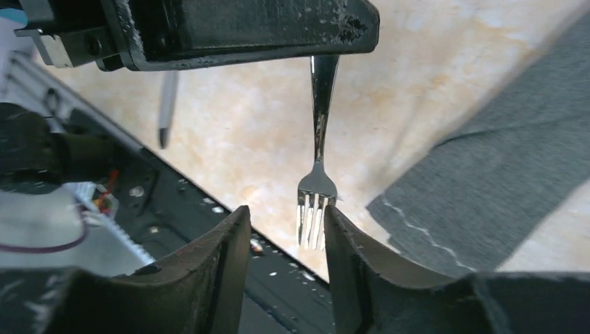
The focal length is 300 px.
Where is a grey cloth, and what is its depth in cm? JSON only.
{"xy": [461, 209], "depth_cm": 22.5}
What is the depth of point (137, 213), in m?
0.388
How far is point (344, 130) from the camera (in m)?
0.283
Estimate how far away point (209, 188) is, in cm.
35.1
